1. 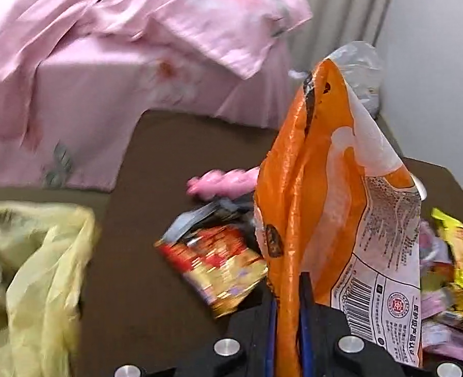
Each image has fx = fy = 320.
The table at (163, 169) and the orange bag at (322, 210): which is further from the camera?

table

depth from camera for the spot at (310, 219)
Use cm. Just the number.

12.6

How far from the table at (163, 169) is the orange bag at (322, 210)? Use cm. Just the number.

23.6

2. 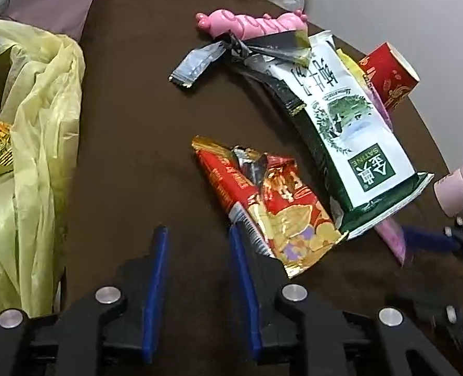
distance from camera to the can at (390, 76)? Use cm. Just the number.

25.6

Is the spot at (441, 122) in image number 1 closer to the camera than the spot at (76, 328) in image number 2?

no

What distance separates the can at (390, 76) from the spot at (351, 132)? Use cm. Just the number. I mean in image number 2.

9.8

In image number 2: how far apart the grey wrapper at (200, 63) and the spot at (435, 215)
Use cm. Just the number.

32.1

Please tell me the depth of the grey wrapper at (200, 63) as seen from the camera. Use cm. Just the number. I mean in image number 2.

20.1

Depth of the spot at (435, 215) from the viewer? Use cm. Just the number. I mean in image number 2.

33.0

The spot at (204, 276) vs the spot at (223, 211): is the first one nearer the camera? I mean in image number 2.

yes

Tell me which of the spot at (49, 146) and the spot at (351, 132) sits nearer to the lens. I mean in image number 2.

spot at (49, 146)

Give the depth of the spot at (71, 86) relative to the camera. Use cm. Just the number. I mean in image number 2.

15.3

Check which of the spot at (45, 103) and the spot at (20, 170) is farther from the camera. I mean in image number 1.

spot at (20, 170)

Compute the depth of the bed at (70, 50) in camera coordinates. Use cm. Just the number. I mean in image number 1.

45.3

